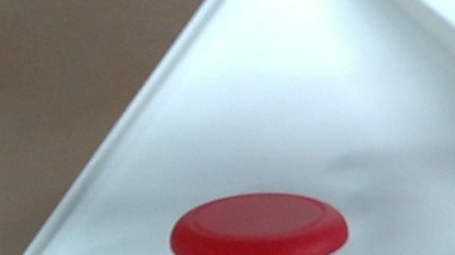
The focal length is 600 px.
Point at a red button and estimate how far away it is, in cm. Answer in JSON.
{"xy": [260, 241], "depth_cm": 12.5}
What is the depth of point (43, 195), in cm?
33.6
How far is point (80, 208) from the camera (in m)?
0.260
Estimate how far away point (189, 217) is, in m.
0.142
